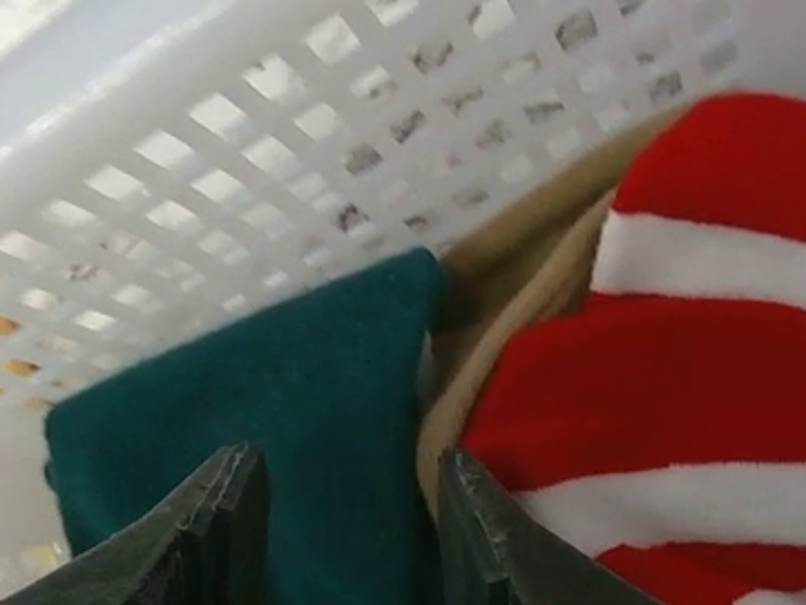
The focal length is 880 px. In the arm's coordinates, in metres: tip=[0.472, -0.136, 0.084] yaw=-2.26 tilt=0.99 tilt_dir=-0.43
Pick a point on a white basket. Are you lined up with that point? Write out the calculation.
White basket: at (416, 14)
Where the gripper would land if lowered vertically: (384, 466)
Error right in the image ≈ 0.021 m
Error up in the image ≈ 0.068 m
Image right, in the arm's axes = (cos(yaw), sin(yaw)) = (cos(-2.26), sin(-2.26)) = (-0.636, -0.772)
Image up, in the arm's axes = (-sin(yaw), cos(yaw)) = (0.772, -0.636)
Move = error right · image right + error up · image up = 0.021 · (-0.636, -0.772) + 0.068 · (0.772, -0.636) = (0.039, -0.059) m
New position = tip + move = (0.472, -0.136) + (0.039, -0.059) = (0.511, -0.195) m
Length of the move = √(0.039² + (-0.059)²) = 0.071 m
Lined up (within 0.02 m)? 0.071 ≥ 0.02, so no
